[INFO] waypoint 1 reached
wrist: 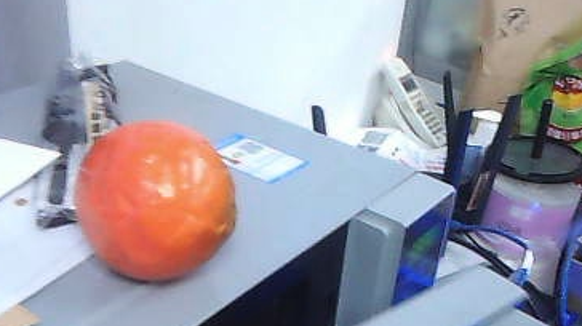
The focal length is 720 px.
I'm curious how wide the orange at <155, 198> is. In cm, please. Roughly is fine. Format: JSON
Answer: {"estimate_cm": 7}
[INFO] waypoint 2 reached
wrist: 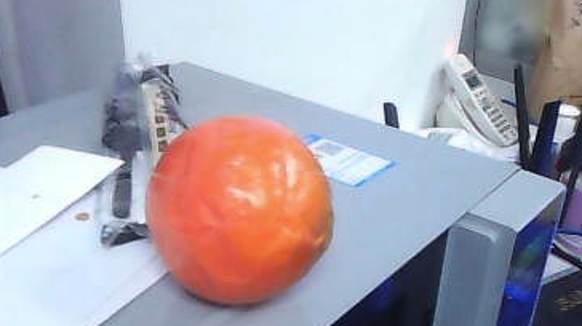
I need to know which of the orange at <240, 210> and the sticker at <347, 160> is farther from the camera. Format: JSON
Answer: {"estimate": "sticker"}
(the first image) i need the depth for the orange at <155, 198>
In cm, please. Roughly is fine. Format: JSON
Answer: {"estimate_cm": 32}
